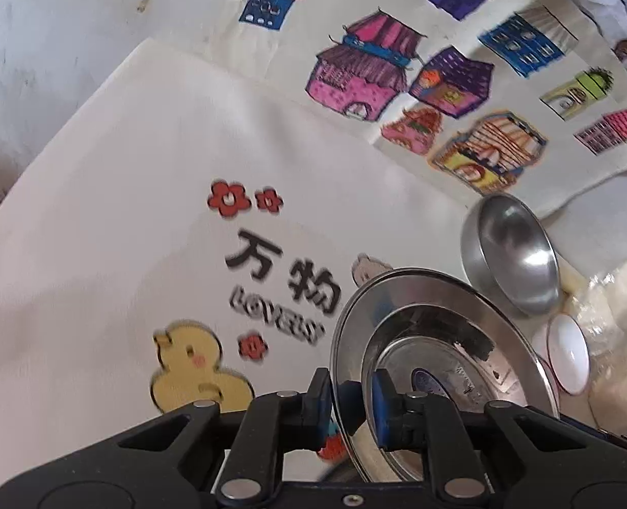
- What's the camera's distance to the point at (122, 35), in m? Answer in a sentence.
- The point at (122, 35) sits 0.306 m from the camera.
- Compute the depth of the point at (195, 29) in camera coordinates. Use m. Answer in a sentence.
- Along the camera's viewing axis, the point at (195, 29) is 0.292 m out.
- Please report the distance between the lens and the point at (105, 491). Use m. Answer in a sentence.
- Along the camera's viewing axis, the point at (105, 491) is 0.051 m out.
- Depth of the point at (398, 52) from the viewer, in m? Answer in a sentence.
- The range from the camera to the point at (398, 52) is 0.271 m.
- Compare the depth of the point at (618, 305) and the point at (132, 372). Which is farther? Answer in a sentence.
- In terms of distance to the camera, between the point at (618, 305) and the point at (132, 372) the larger belongs to the point at (618, 305).
